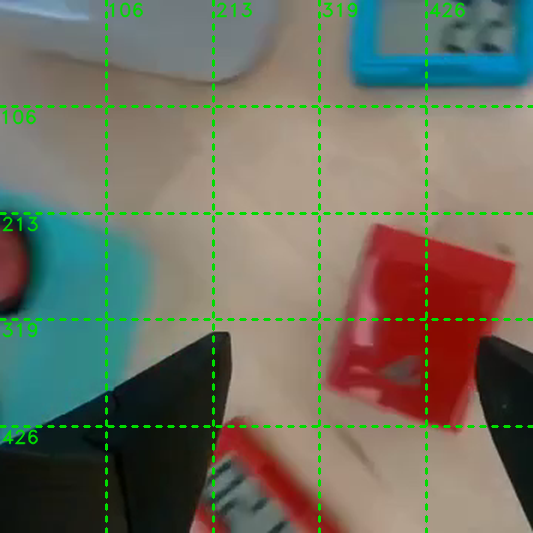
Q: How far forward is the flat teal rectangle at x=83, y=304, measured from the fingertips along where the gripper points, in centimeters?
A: 8.8 cm.
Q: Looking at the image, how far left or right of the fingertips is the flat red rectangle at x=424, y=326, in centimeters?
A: 2.6 cm to the right.
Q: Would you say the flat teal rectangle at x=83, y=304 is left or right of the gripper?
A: Left.
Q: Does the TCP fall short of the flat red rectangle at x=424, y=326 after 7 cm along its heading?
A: No.
